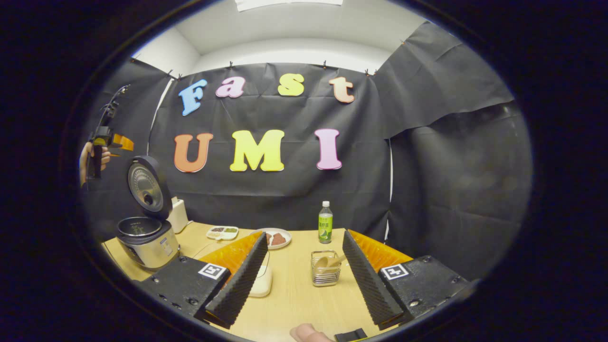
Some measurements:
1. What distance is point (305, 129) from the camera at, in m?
It's about 0.976m away.
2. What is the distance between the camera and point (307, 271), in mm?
Point (307, 271) sits about 390mm away.
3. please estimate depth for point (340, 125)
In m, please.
Maybe 0.976m.
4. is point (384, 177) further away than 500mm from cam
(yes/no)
yes
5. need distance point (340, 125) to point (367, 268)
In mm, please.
Estimated: 1027mm.
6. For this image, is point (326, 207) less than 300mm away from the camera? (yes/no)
no
